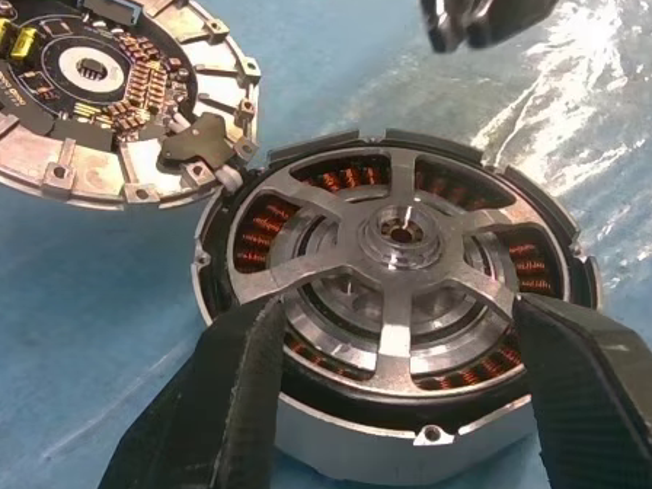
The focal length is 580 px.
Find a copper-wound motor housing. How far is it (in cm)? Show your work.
Pixel: (398, 246)
Opposite edges: (315, 141), (494, 453)
Apparent size = √((494 - 315)² + (453 - 141)²) = 360 px
True size ≈ 9.1 cm
Distance = focal length × true size / apparent size = 580 × 9.1 / 360 = 14.7 cm
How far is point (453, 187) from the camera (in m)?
0.16
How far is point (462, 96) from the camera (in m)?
0.25
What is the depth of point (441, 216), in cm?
14.4
